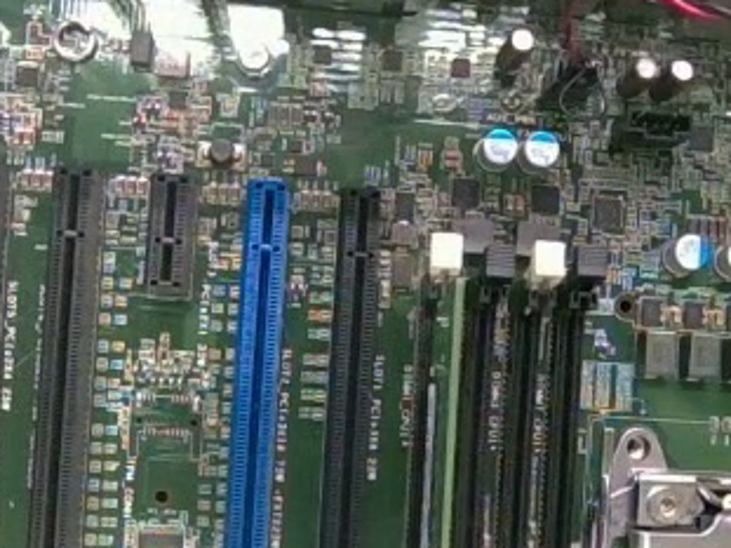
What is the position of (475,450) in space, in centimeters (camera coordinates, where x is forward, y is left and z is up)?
(20.5, -2.5, -4.0)

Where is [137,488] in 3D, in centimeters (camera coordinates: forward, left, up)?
(20.2, 5.0, -4.7)

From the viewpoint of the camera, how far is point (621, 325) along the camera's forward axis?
0.213 m

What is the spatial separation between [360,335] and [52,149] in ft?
0.261

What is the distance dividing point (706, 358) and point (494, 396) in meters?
0.049

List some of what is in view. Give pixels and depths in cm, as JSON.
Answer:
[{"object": "ram", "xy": [445, 504], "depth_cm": 20.3}, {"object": "white latches", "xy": [447, 255], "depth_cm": 19.4}]

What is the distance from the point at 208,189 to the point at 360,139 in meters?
0.036

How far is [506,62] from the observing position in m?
0.214

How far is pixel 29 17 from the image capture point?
214mm

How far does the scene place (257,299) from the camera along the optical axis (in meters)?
0.202

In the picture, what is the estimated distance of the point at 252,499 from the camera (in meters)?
0.196

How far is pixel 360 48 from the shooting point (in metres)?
0.218

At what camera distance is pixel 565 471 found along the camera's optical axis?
204 mm

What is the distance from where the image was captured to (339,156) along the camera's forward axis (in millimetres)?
214

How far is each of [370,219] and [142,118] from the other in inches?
2.21

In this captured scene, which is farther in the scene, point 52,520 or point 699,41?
point 699,41
